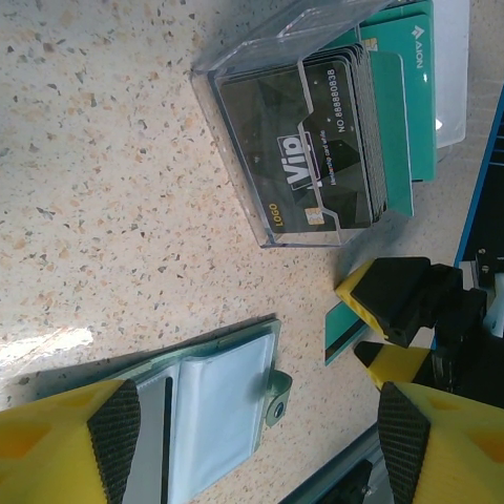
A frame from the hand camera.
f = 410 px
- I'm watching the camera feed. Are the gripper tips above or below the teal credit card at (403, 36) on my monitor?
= below
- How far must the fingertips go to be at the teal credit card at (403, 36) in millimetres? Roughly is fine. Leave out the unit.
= 171
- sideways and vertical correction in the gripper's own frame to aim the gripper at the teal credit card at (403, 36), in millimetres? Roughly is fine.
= right by 64; up by 76
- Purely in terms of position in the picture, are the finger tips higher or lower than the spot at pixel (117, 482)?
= higher
